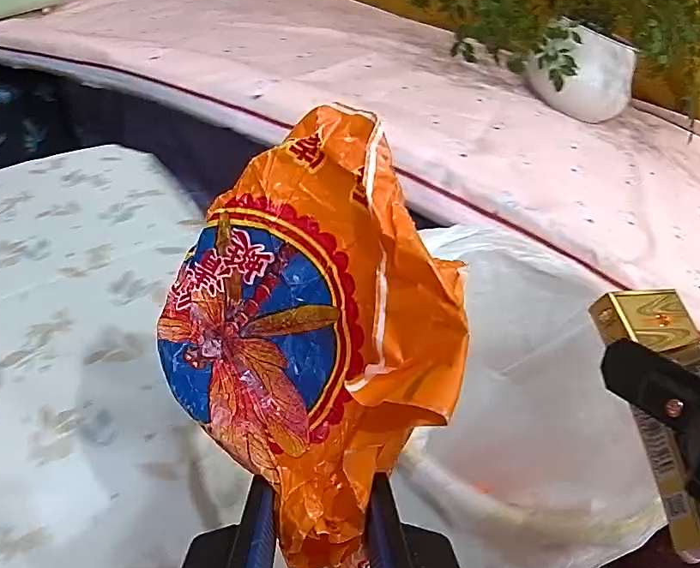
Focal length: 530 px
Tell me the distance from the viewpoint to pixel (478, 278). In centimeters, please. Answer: Looks like 41.0 centimeters.
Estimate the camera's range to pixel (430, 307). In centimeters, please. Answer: Around 11.2 centimeters.
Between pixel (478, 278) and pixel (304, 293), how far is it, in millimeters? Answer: roughly 316 millimeters
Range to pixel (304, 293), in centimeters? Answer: Around 11.4 centimeters.
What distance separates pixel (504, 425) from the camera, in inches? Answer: About 18.1 inches from the camera.
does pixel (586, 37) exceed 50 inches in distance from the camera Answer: no
